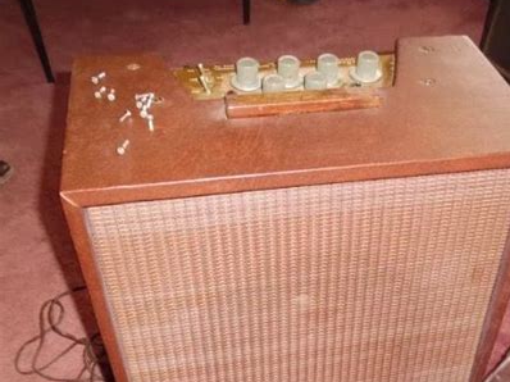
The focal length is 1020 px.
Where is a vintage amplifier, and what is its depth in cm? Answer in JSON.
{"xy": [300, 253], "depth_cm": 107.5}
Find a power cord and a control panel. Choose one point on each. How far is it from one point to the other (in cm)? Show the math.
Power cord: at (89, 355), depth ≈ 157.7 cm
Control panel: at (288, 76), depth ≈ 111.1 cm
Difference in the image plane ≈ 45.7 cm
Depth difference = 157.7 - 111.1 = 46.6 cm
Total distance = sqrt(difference in the image plane^2 + depth difference^2) = sqrt(45.7^2 + 46.6^2) = 65.3 cm
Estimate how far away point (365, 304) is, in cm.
115.1
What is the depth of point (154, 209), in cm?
100.6
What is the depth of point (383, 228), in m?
1.08
